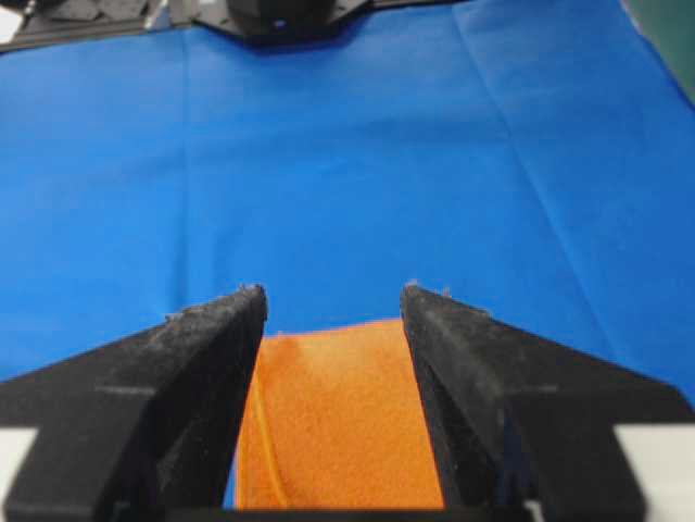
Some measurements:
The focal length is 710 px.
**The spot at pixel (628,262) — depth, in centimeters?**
49.3 centimeters, roughly.

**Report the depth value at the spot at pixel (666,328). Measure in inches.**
That's 17.8 inches.

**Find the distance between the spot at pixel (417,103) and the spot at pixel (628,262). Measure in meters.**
Just about 0.246 meters.

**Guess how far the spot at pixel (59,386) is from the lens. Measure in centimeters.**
9.0 centimeters from the camera.

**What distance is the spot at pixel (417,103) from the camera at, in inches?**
It's 25.2 inches away.

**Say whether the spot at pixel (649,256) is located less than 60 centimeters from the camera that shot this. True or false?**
True.

